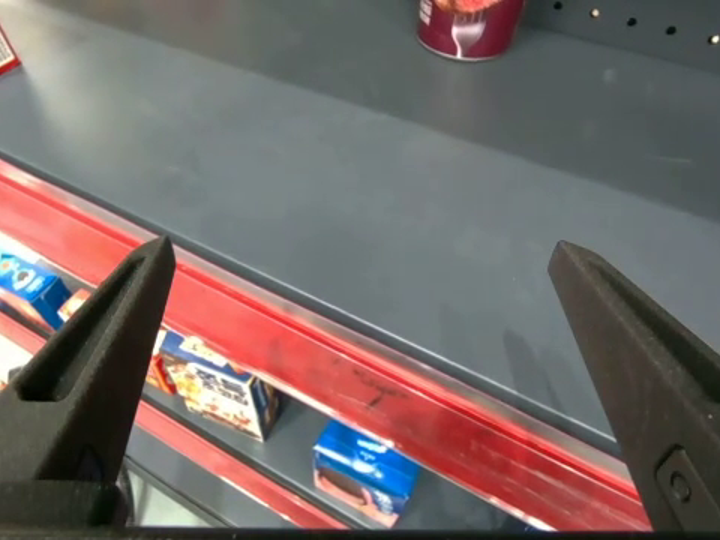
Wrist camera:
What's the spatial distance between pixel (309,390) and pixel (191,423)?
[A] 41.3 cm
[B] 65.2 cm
A
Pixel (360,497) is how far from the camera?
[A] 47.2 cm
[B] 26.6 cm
A
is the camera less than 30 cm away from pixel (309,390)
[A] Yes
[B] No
A
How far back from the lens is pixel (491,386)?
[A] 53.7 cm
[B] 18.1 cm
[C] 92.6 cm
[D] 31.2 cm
B
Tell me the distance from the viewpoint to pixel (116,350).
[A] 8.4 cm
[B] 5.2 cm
A
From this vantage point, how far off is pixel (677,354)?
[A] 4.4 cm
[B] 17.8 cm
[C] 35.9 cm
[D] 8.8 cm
D
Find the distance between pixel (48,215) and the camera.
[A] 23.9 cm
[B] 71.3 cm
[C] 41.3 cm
A
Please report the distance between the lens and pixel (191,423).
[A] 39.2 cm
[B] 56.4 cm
B
